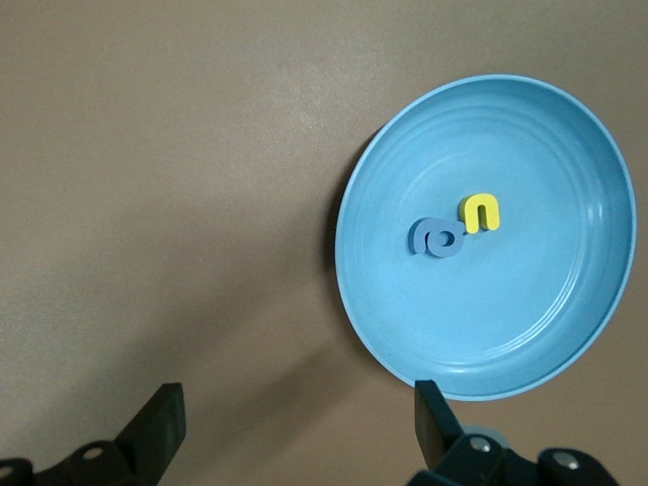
[request] How far away along the pointing direction is the blue letter @ (437, 238) from the gripper fingertips in inches? Round it. Leave out the unit.
[reply] 4
[request] Please say distance from gripper finger tip until the blue plate @ (527, 335). Answer in inches. Round it. Leave out the unit.
[reply] 7
[request] How far vertically does the blue letter @ (437, 238) sit from the gripper's forward line, in the gripper's own frame in inches? Round it.
[reply] 2 up
[request] For the blue letter @ (437, 238), what's the left/right correction for the gripper in inches? Round it.
[reply] 3 to the right
